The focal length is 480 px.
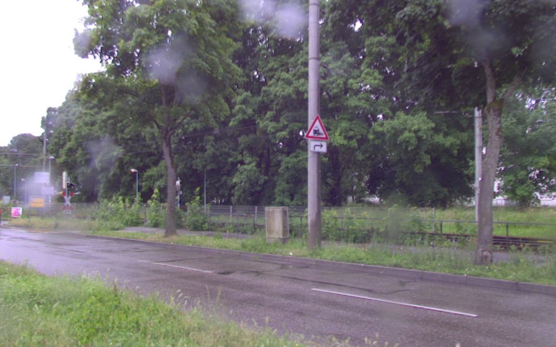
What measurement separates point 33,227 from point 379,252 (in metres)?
24.4

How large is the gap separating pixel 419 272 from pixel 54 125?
224 ft

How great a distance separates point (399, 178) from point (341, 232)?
17.4 meters

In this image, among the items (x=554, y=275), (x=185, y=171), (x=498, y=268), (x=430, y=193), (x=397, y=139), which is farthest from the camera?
(x=185, y=171)

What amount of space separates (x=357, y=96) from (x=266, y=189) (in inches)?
455

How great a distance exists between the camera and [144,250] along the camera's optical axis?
16.3m

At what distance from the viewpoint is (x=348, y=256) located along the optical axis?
1253 centimetres

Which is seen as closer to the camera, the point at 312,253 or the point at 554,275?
the point at 554,275

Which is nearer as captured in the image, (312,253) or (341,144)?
(312,253)

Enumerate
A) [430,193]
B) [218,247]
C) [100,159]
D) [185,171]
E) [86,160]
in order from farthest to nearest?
[86,160], [100,159], [185,171], [430,193], [218,247]

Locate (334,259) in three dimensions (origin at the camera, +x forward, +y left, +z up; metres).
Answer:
(12.78, -1.50, -2.22)

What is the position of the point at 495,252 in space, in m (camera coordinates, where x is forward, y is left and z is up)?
(10.83, -4.87, -1.73)

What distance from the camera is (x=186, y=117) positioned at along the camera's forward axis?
62.2ft

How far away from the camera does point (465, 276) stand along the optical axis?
10.1m

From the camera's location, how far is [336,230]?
60.9 feet

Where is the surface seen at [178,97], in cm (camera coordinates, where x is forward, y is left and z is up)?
(2041, 424, 313)

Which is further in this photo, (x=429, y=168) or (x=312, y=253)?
(x=429, y=168)

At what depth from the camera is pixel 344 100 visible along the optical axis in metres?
39.5

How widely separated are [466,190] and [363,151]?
27.0ft

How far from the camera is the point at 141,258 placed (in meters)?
13.6

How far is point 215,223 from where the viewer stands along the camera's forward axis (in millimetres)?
23344

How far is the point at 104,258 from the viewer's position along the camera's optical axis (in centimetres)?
1343

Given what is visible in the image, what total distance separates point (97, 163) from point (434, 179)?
119 feet
